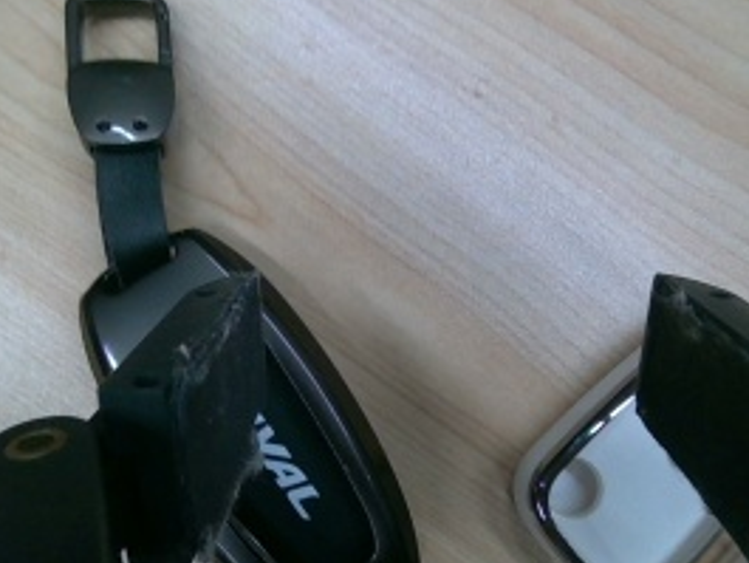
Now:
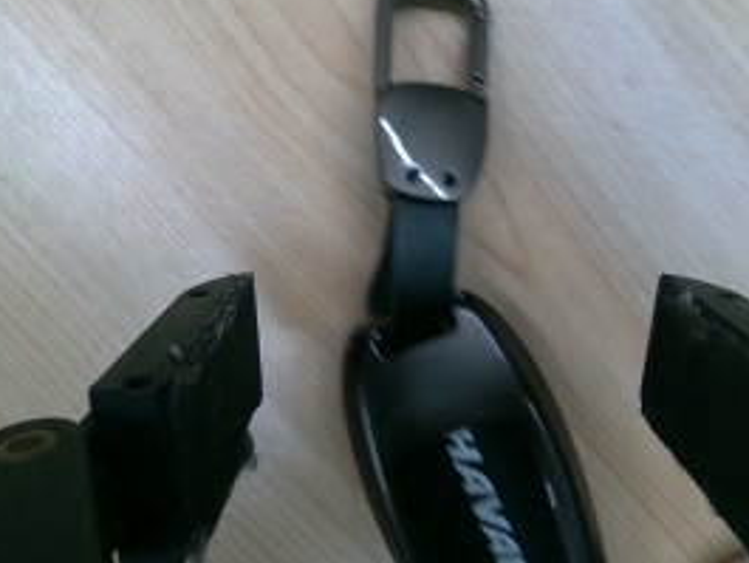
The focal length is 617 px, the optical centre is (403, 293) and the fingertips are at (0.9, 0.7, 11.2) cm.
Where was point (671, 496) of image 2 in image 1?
[454, 401]
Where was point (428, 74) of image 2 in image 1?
[118, 57]
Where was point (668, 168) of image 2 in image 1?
[360, 107]
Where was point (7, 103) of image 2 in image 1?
out of view
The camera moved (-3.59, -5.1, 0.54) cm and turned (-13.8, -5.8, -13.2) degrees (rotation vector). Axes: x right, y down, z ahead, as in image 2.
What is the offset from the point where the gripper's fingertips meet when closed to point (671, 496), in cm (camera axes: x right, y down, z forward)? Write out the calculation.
In image 1: (454, 401)
Lens distortion: small
Corrected for the turn = (454, 401) rotated by (13.8, 5.8, 13.2) degrees = (507, 269)
Disparity in y = 269 − 496 = -227 px
Pixels from centre = 269 − 293 = -24 px
Depth = (focal length × move down − pixels from centre × move ahead) / disparity = (617 × (-5.1) − (-24) × 0.54) / (-227) = (-3146.7 − (-12.96)) / (-227) = -3133.74 / (-227) = 13.8 cm
Right of the camera = (x − centre x) × depth / focal length = (671 − 403) × 13.8 / 617 = 6.0 cm
Down from the camera = (y − centre y) × depth / focal length = (496 − 293) × 13.8 / 617 = 4.5 cm
From the fingertips = (right, down, depth) − fingertips = (6.0, 4.5, 13.8) − (0.9, 0.7, 11.2) = (5.1, 3.8, 2.6) cm
Between the fingers? no
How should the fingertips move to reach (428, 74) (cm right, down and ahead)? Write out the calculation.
In image 1: (118, 57)
Lens distortion: small
Corrected for the turn = (118, 57) rotated by (13.8, 5.8, 13.2) degrees = (240, -182)
Disparity in y = -182 − 74 = -256 px
Pixels from centre = -182 − 293 = -475 px
Depth = (focal length × move down − pixels from centre × move ahead) / disparity = (617 × (-5.1) − (-475) × 0.54) / (-256) = (-3146.7 − (-256.5)) / (-256) = -2890.2 / (-256) = 11.3 cm
Right of the camera = (x − centre x) × depth / focal length = (428 − 403) × 11.3 / 617 = 0.5 cm
Down from the camera = (y − centre y) × depth / focal length = (74 − 293) × 11.3 / 617 = -4.0 cm
From the fingertips = (right, down, depth) − fingertips = (0.5, -4.0, 11.3) − (0.9, 0.7, 11.2) = (-0.4, -4.7, 0.1) cm
Between the fingers? no
